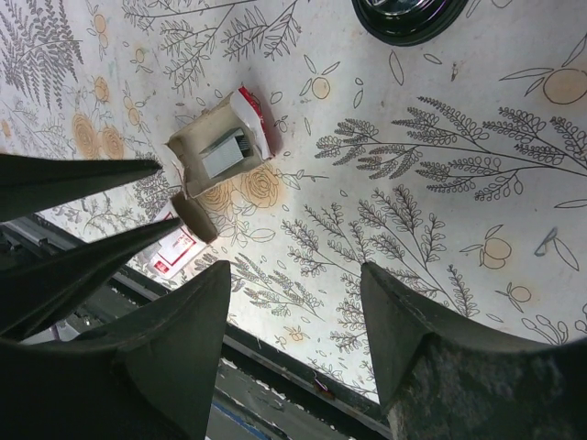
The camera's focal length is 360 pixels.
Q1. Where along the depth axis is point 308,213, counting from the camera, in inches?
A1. about 7.4 in

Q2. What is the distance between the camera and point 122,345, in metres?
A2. about 0.063 m

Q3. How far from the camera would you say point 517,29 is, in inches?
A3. about 4.4 in

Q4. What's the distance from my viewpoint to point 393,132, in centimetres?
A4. about 14.7 cm

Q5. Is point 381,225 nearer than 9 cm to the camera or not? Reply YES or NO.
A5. NO

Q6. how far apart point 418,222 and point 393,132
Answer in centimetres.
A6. about 4.0 cm

